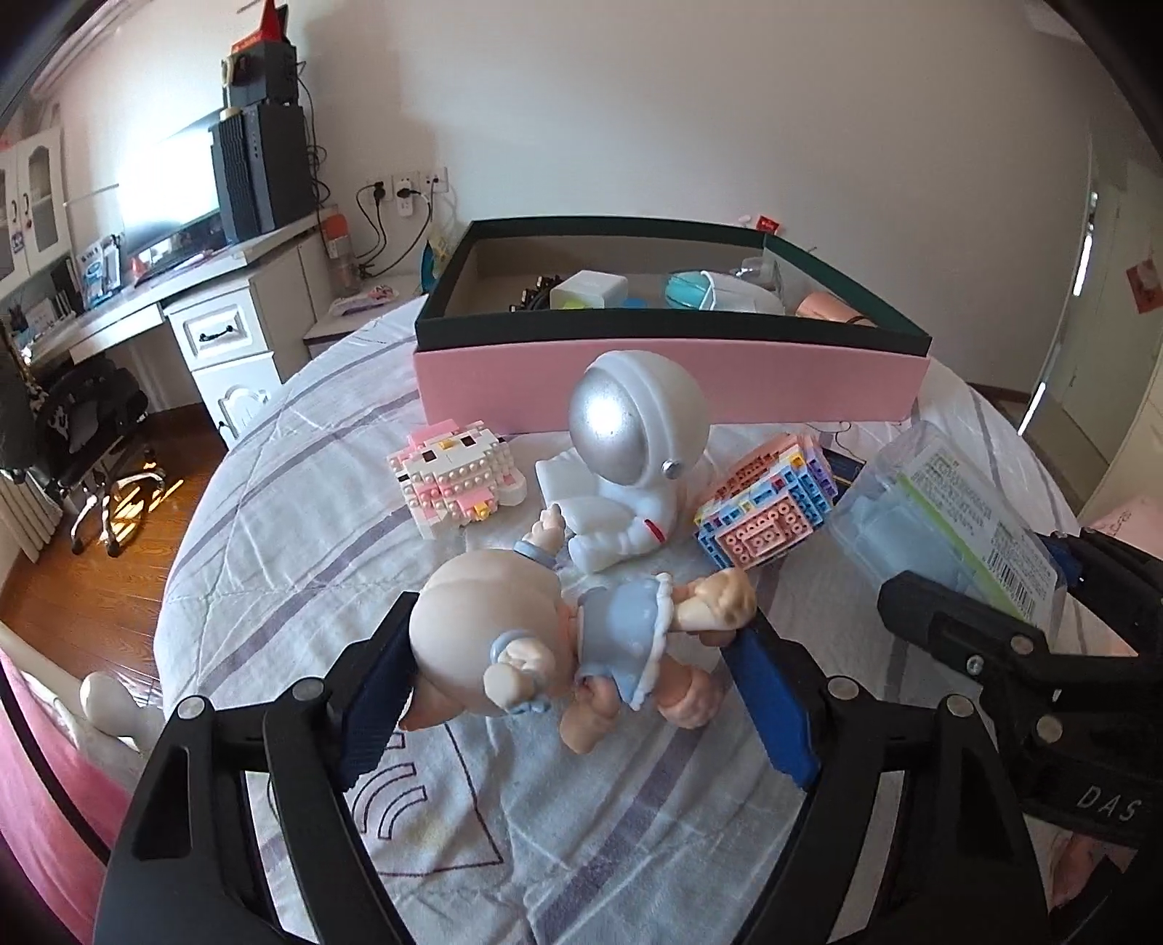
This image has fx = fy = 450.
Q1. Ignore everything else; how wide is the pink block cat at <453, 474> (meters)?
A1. ~0.04 meters.

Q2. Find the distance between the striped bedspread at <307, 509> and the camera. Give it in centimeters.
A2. ~16 centimeters.

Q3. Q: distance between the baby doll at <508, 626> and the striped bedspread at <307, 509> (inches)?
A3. ~5 inches.

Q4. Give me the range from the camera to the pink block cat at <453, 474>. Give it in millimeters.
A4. ~149 millimeters.

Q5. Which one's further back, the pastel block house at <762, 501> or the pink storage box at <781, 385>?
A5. The pink storage box.

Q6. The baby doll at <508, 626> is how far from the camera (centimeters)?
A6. ~8 centimeters.

